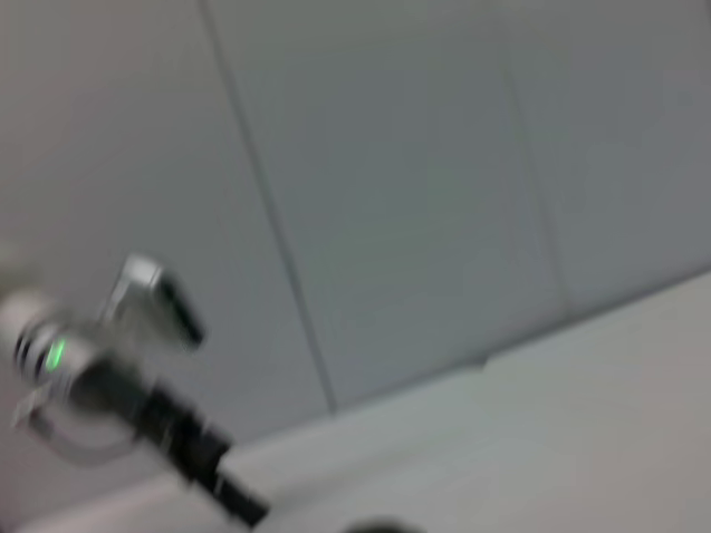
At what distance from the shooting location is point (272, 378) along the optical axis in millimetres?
856

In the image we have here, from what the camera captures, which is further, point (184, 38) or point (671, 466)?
point (184, 38)

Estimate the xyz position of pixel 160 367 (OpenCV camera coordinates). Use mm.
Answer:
(-231, 120, 808)

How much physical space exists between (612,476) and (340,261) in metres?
0.431

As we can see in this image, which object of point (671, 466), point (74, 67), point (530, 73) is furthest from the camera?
point (530, 73)

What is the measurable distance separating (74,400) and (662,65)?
956 millimetres

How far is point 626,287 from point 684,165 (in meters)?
0.217

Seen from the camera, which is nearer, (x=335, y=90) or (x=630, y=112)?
(x=335, y=90)

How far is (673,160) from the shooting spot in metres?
1.064

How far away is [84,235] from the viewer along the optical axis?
77.1cm

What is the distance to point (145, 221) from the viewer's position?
793 millimetres

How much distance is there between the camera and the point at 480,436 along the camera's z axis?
2.342 feet

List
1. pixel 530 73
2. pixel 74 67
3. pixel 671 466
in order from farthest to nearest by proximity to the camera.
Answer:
pixel 530 73 → pixel 74 67 → pixel 671 466

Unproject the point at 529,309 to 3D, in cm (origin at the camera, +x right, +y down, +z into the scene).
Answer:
(25.4, 6.3, 98.6)

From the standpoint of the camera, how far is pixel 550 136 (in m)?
0.985

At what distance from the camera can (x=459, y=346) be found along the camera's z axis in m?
0.948

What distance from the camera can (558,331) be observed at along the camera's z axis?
1008 mm

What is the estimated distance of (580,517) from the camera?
0.517 meters

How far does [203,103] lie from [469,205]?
1.247 feet

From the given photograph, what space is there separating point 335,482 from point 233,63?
0.499m

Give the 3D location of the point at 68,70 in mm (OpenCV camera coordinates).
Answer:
(-316, -216, 757)

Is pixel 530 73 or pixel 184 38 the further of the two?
pixel 530 73

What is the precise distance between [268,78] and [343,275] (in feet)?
0.866
